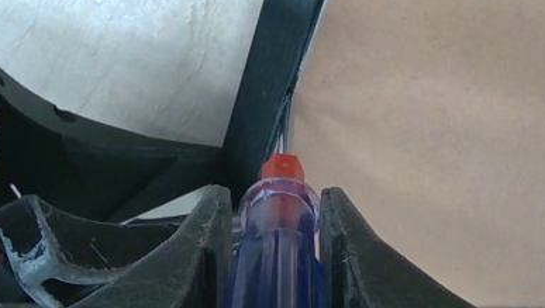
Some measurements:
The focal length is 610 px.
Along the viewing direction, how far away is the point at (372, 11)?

20.9 centimeters

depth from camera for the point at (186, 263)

9.5 centimeters

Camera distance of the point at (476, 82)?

20.8 centimeters

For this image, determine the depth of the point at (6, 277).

14.9 centimeters

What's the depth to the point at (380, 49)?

21.3 centimeters

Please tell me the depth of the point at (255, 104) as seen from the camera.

23.2 centimeters

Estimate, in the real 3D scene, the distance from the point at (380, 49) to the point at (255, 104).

5.2 centimeters

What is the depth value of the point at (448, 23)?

20.3 centimeters

